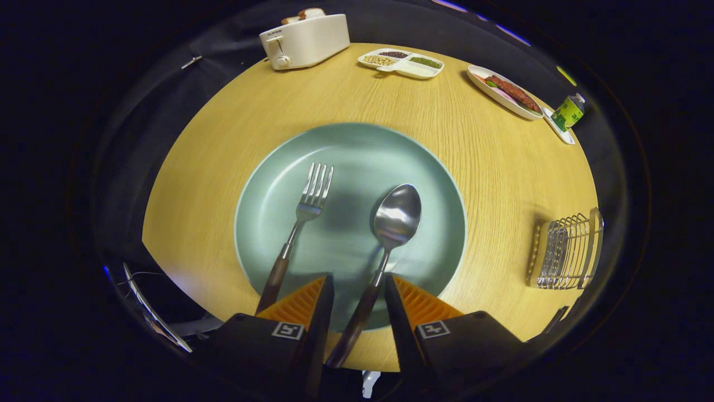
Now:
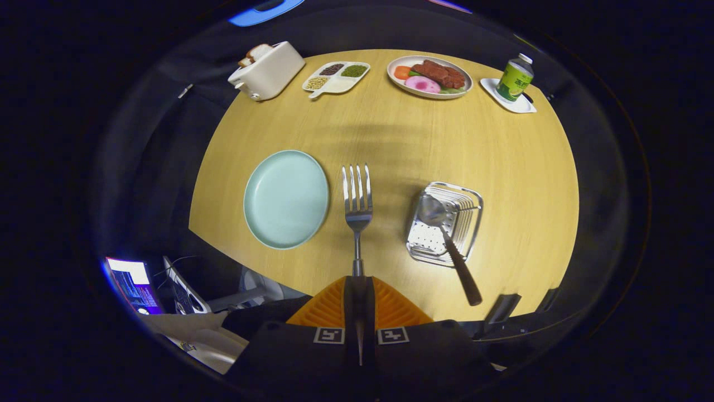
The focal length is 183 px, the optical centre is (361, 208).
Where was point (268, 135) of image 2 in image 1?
[297, 107]
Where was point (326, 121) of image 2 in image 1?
[408, 103]
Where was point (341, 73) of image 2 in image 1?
[411, 60]
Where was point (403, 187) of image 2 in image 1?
[527, 214]
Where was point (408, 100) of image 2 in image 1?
[497, 110]
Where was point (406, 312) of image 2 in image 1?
on the gripper
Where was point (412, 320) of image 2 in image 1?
on the gripper
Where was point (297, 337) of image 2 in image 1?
on the gripper
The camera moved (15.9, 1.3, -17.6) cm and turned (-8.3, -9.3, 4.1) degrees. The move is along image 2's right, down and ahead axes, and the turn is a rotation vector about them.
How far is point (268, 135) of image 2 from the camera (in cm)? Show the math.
Same point in image 1: (297, 107)
Lens distortion: too large to triangulate
Estimated depth ≈ 37.9 cm
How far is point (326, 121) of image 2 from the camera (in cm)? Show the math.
Same point in image 1: (408, 103)
Lens distortion: too large to triangulate
Estimated depth ≈ 34.7 cm
